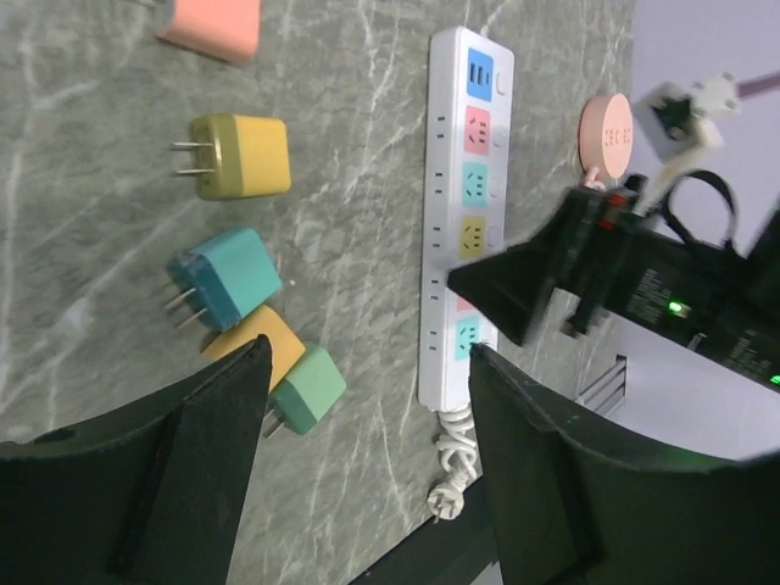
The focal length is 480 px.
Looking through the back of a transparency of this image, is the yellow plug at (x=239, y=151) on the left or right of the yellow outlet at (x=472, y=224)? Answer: right
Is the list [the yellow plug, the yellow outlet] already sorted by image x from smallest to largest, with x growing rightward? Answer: yes
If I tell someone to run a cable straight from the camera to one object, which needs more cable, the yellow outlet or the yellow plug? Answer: the yellow outlet
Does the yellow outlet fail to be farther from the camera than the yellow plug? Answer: no
